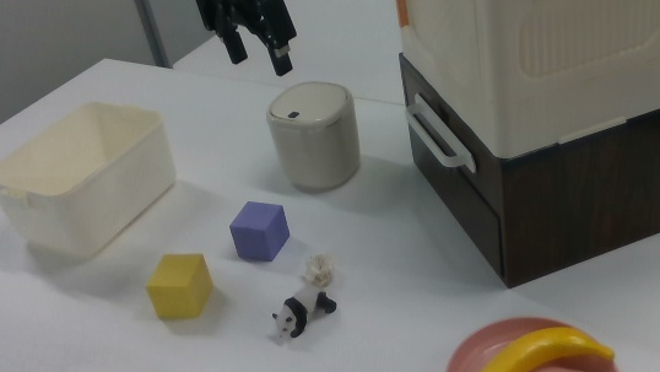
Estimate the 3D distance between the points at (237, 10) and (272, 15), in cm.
5.0
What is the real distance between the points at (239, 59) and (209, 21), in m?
0.060
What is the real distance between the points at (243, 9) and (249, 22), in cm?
1.8
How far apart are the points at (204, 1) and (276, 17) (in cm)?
12.7
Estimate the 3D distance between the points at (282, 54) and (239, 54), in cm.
10.1
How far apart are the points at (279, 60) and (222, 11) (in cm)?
8.8
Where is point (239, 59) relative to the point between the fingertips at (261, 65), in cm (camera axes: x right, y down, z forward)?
-3.3, -1.1, 2.6
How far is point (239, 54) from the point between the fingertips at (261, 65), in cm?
4.4
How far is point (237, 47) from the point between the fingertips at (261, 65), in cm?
4.7
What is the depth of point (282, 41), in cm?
83.9
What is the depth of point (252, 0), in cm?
83.7
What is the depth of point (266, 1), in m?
0.819
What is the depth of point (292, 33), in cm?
84.7
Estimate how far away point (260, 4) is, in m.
0.820
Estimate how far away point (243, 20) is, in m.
0.853
